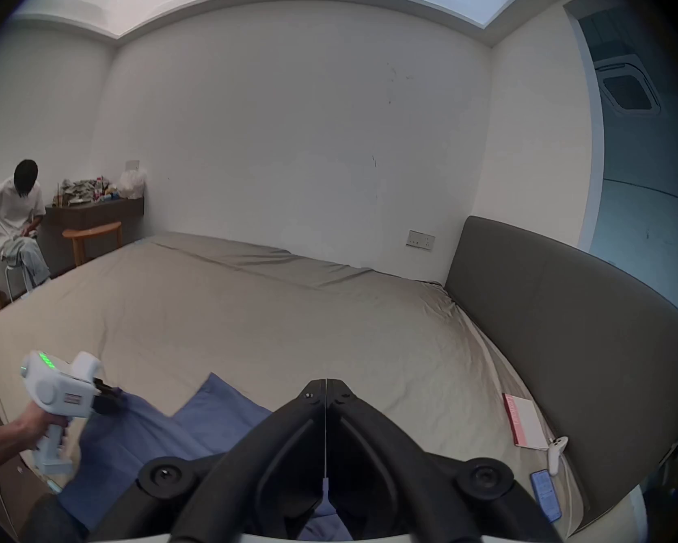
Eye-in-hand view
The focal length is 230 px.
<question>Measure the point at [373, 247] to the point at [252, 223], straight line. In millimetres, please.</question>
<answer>766 millimetres.</answer>
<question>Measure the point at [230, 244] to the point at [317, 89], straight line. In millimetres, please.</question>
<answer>1089 millimetres.</answer>
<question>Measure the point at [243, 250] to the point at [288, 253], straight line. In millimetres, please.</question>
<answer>271 millimetres.</answer>
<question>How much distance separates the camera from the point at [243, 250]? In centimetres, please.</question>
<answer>124.9 centimetres.</answer>
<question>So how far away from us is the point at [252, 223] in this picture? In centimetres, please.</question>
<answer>135.9 centimetres.</answer>
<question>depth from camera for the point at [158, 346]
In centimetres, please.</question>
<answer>44.9 centimetres.</answer>
